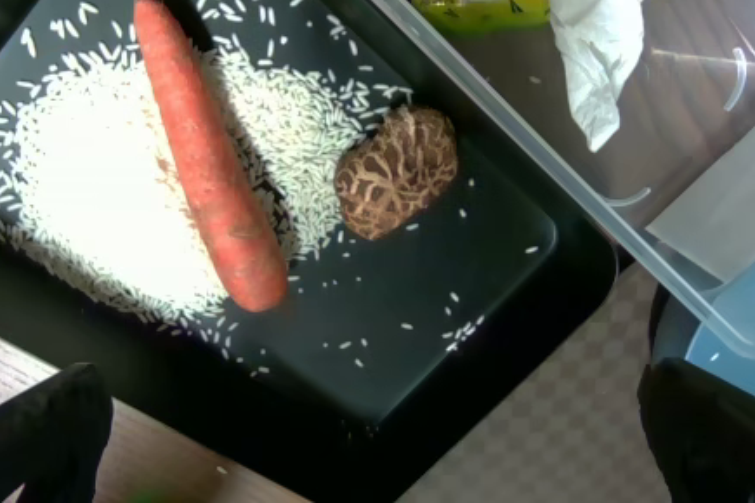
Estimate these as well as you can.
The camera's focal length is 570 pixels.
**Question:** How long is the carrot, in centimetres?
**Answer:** About 13.2 cm.

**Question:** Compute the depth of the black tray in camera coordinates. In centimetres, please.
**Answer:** About 30.8 cm.

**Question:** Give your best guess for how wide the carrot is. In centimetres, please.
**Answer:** About 2.3 cm.

